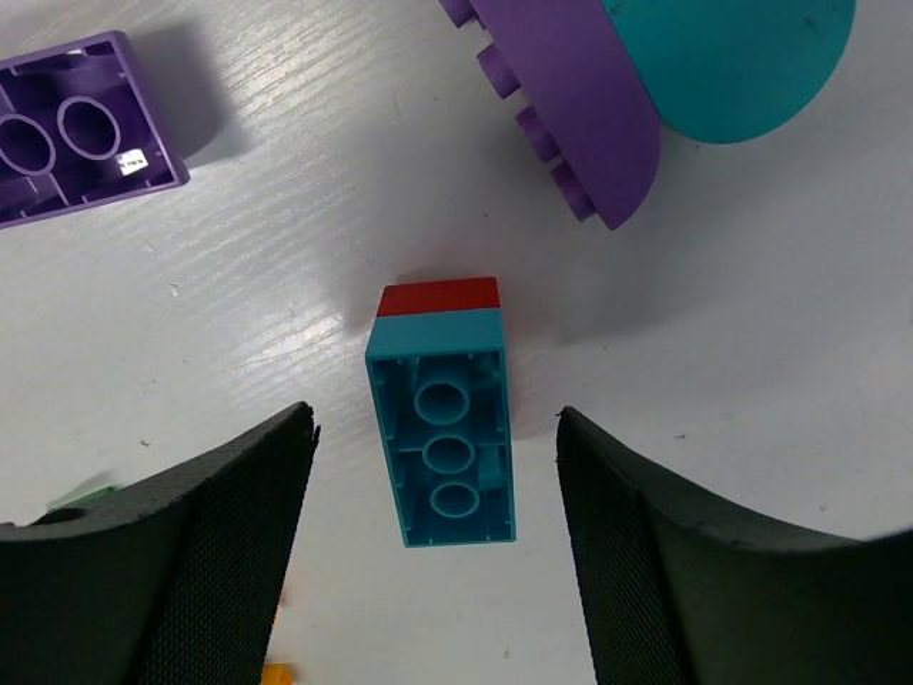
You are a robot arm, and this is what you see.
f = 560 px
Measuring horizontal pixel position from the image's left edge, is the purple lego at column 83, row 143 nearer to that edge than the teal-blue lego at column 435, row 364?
Yes.
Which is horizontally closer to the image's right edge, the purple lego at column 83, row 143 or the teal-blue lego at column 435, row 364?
The teal-blue lego.
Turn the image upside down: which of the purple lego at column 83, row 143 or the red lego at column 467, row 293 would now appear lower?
The purple lego.
